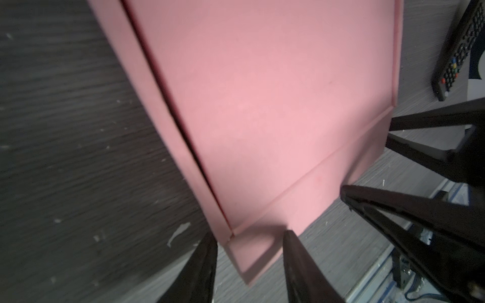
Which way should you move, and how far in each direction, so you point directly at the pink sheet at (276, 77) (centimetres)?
Adjust 1.2 centimeters to the right and 7.9 centimeters up.
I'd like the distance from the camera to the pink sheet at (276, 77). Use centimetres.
Roughly 7.0 centimeters.
